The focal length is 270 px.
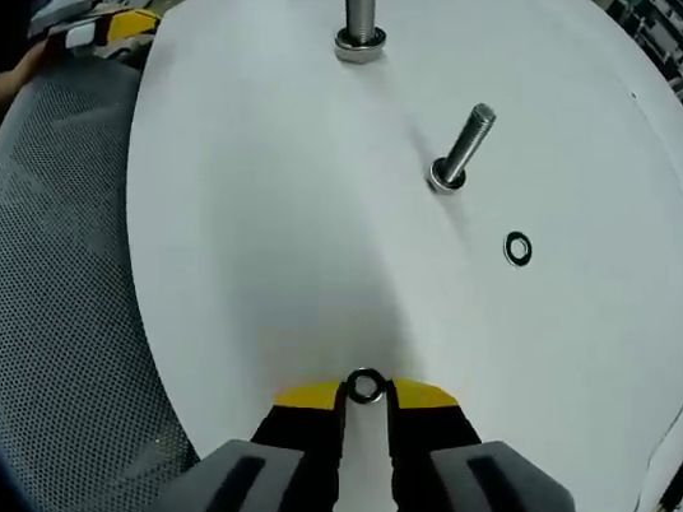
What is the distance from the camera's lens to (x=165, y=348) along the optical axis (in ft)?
0.43

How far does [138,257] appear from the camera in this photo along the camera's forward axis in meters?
0.14

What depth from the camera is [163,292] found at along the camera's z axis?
136 millimetres

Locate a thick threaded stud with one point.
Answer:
(361, 17)

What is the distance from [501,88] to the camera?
146 millimetres

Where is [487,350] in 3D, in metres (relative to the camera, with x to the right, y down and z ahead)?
(0.075, 0.049, 0.118)

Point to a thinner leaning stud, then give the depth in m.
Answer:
[465, 148], 0.100 m

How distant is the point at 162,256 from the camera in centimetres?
14.0

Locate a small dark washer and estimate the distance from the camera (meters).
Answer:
(366,387), 0.119 meters

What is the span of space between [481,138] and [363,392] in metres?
0.13

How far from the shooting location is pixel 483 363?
117 millimetres

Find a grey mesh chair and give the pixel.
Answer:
[46, 278]

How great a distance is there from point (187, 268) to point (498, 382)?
0.604 ft

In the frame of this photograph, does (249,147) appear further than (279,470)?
Yes

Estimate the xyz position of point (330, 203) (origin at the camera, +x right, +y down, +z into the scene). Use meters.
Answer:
(-0.006, -0.027, 0.137)

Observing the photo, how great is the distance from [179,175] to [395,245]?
145 mm

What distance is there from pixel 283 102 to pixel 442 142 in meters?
0.10

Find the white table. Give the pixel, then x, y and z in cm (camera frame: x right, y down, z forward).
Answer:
[264,215], at (-4.1, -2.2, 13.9)

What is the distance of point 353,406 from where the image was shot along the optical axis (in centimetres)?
11.8

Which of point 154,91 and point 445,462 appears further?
point 154,91

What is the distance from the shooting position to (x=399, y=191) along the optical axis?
13.6cm

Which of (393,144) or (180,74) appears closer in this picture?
(393,144)
